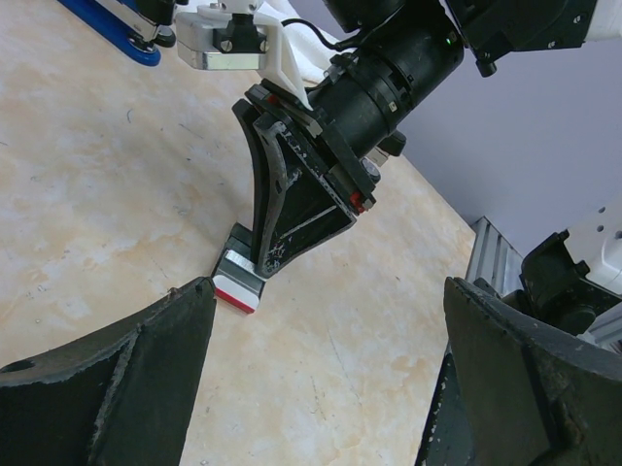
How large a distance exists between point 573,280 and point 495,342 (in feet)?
1.15

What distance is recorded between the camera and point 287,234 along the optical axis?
0.29m

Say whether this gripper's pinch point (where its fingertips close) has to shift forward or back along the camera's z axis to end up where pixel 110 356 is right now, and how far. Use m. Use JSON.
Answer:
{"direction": "back", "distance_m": 0.068}

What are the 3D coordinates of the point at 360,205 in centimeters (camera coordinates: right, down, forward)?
(3.4, -1.9, 28.9)

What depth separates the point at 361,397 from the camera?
1.076 ft

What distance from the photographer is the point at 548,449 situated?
7.7cm

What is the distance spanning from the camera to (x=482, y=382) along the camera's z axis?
4.30 inches

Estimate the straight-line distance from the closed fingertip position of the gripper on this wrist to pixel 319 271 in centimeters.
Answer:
23.8

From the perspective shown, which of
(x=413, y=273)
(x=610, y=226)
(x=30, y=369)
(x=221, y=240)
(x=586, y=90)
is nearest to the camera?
(x=30, y=369)

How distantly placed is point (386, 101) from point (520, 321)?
196mm

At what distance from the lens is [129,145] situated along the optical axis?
1.097 ft

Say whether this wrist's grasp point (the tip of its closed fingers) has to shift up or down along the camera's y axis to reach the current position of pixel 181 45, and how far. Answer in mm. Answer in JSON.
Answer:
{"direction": "up", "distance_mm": 119}

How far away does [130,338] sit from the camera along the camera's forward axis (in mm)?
91

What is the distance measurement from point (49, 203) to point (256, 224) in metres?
0.13

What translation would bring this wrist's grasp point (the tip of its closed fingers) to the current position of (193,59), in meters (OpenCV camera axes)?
(-0.065, -0.107, 0.065)

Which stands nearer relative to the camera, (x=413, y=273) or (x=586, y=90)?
(x=413, y=273)

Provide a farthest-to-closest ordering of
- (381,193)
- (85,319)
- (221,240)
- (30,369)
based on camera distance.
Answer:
1. (381,193)
2. (221,240)
3. (85,319)
4. (30,369)

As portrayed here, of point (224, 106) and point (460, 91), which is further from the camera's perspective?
point (460, 91)

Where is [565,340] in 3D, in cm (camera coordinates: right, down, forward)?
(5.5, 2.3, 8.8)

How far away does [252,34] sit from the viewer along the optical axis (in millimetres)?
214

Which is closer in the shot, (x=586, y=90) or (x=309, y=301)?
(x=309, y=301)

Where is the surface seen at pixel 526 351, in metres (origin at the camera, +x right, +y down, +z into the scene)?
(0.045, 0.025, 0.086)

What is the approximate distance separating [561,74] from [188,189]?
59.3 cm

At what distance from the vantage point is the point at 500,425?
98 mm

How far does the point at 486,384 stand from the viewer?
0.11m

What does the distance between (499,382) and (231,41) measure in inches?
7.59

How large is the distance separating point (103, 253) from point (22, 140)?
0.312ft
